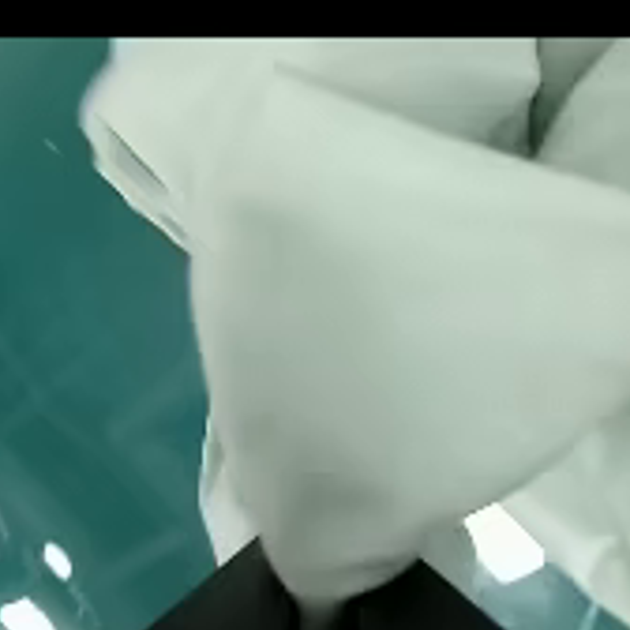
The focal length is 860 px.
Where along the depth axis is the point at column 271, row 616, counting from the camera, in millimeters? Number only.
117

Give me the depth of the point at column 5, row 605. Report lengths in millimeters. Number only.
556

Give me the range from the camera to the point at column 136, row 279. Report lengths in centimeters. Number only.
46.7

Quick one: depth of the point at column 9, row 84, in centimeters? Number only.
46.3

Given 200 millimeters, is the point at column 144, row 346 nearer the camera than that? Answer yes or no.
no

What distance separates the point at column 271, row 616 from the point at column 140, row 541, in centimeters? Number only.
41.6

